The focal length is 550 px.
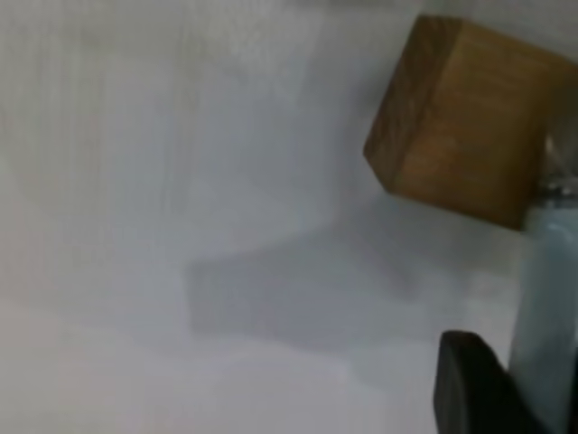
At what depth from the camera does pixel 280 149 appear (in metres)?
0.127

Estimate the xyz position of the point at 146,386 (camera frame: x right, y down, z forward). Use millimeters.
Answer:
(-38, 45, 151)

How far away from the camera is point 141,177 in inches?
5.07

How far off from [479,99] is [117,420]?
0.126m

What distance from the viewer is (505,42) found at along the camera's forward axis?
0.097m

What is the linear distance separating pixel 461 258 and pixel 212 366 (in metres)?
0.071

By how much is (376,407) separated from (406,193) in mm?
78

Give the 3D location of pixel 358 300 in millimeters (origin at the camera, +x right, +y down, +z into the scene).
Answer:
(19, 20, 143)

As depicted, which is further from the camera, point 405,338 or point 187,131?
point 405,338

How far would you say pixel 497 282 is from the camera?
0.142 m

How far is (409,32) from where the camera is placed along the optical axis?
11.8 centimetres

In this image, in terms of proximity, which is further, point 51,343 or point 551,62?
point 51,343

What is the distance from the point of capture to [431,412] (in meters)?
0.158

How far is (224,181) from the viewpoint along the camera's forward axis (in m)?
0.130

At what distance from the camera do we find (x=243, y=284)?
14.0cm

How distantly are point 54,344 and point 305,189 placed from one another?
7.8cm

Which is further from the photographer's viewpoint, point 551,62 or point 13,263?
point 13,263

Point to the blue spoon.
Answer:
(551, 289)
